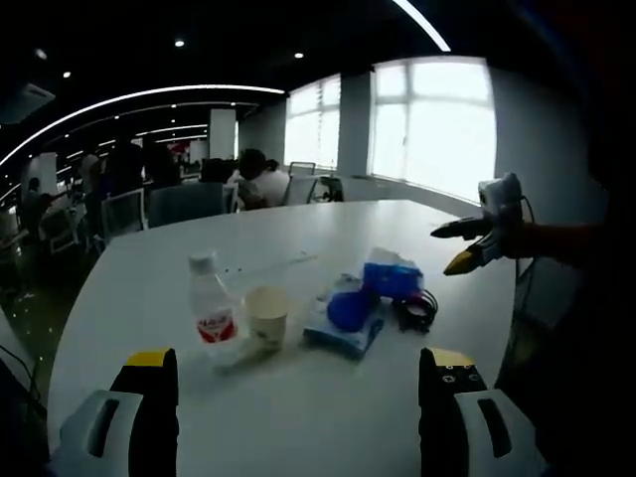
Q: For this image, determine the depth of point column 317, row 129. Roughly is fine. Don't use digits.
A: three hundred nineteen centimetres
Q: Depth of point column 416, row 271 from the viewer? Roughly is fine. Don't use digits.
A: forty-one centimetres
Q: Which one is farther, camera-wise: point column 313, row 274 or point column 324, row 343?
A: point column 313, row 274
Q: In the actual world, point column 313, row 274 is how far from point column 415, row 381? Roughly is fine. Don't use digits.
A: thirty-three centimetres
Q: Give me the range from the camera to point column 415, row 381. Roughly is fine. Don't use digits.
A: twenty-four centimetres
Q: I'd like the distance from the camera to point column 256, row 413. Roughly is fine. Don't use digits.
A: twenty-one centimetres
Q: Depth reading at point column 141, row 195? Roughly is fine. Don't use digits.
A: one hundred twenty-two centimetres
